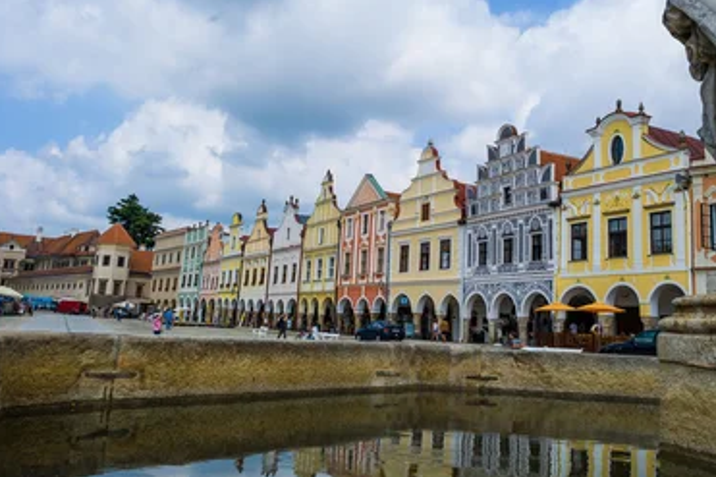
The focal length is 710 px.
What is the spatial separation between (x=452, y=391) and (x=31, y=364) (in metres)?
6.08

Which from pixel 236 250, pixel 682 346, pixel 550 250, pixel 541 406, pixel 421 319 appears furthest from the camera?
pixel 236 250

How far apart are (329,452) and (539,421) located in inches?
129

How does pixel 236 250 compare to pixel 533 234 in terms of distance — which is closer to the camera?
pixel 533 234

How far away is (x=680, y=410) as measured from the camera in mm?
5354

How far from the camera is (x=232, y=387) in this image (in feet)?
31.5

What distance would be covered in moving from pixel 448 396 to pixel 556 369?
1700 millimetres

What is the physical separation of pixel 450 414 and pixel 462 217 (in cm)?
3207

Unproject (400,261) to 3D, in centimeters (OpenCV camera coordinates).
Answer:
(274, 144, 4527)

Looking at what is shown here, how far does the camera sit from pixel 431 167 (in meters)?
43.6

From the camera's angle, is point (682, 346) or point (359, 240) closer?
point (682, 346)

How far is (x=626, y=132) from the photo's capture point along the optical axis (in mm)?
30087

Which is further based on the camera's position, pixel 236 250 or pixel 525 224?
pixel 236 250

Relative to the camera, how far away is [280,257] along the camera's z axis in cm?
6192

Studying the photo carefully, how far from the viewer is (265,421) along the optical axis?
24.9 ft

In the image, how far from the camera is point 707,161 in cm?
2643

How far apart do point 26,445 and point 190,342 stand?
10.8 ft

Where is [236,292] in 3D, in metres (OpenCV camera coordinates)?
(-11.62, 5.11, 69.76)

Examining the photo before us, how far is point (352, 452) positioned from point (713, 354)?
286cm

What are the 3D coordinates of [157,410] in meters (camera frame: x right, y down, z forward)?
(-2.27, 1.94, 8.43)

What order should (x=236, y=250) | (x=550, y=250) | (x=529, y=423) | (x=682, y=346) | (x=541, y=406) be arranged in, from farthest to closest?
(x=236, y=250) > (x=550, y=250) > (x=541, y=406) > (x=529, y=423) > (x=682, y=346)

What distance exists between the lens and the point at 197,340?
960 centimetres

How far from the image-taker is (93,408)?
8.39 m
